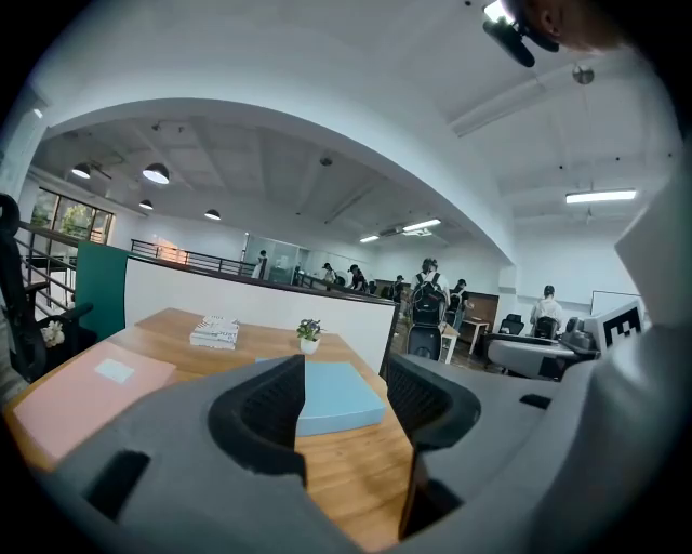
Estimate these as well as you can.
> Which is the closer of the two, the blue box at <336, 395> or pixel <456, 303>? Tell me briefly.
Should be the blue box at <336, 395>.
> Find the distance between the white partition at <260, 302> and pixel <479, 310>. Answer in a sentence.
That's roughly 4641mm.
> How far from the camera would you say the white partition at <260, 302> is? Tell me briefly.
812mm.
